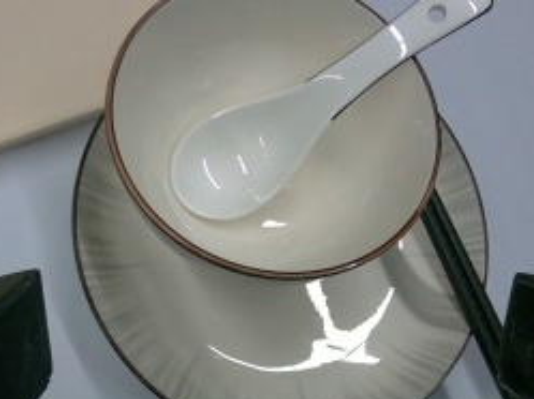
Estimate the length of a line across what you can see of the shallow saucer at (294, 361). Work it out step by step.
Actual span ≈ 16.0 cm
Edge pixels: (76, 252), (451, 368)
Span in pixels = √((451 − 76)² + (368 − 252)²) = 393 px
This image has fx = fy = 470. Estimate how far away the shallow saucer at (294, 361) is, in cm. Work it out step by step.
Distance = focal length × actual span / span in pixels = 470 × 16.0 / 393 = 19.1 cm
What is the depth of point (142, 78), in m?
0.166
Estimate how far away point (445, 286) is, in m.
0.216
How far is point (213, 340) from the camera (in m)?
0.196
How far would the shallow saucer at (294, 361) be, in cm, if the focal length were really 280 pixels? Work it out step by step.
Distance = focal length × actual span / span in pixels = 280 × 16.0 / 393 = 11.4 cm
